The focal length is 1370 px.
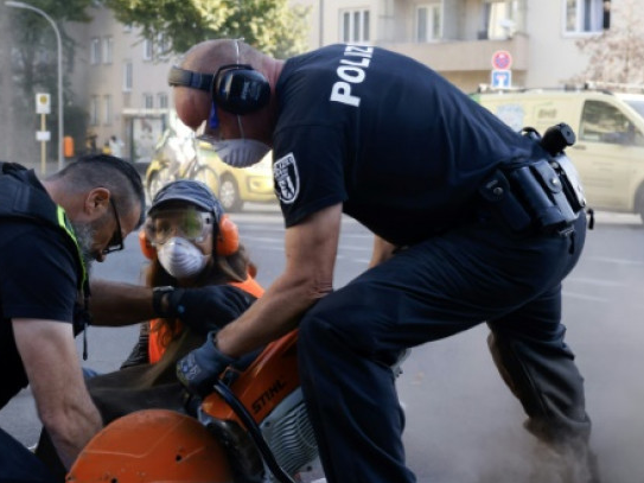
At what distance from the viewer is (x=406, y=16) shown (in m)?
49.1

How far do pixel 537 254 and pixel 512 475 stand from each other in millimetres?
1265

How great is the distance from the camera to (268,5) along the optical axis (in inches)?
1476

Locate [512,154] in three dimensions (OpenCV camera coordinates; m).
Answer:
(0.52, -0.24, 3.78)

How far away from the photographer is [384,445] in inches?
141

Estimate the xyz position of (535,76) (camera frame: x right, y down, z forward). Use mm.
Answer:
(6982, -5401, 45564)

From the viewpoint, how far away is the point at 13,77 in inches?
2283

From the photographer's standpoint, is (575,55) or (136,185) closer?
(136,185)

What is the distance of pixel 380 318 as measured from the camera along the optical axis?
354cm

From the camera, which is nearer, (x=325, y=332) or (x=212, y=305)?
(x=325, y=332)

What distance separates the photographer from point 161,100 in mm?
62405

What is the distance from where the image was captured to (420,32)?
161 feet

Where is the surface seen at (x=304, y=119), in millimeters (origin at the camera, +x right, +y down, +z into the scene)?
(-46, -310, 3491)

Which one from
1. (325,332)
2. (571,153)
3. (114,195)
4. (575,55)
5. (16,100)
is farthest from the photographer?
(16,100)

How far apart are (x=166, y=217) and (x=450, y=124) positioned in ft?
5.62

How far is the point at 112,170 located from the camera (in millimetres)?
4332

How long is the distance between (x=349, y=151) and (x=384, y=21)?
46.0 m

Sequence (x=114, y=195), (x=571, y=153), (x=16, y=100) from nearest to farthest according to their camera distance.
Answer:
(x=114, y=195), (x=571, y=153), (x=16, y=100)

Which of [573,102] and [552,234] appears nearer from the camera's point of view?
[552,234]

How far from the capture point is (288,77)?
363 centimetres

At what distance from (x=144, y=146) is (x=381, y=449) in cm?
4245

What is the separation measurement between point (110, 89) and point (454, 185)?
211ft

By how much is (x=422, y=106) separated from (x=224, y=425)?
1013 mm
